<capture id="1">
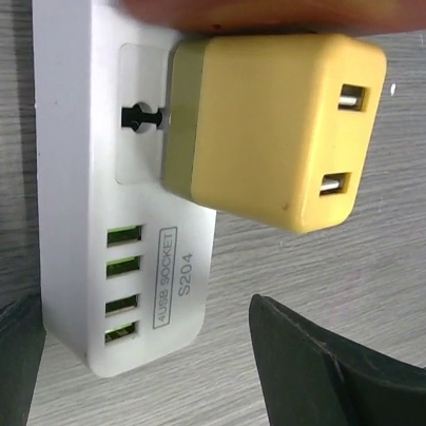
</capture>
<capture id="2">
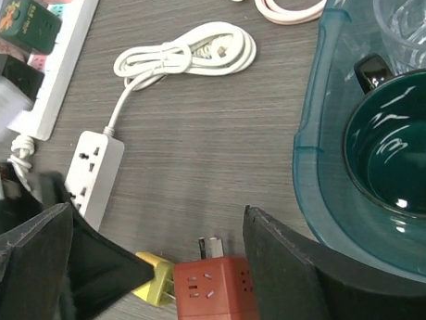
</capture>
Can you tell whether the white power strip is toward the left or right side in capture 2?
left

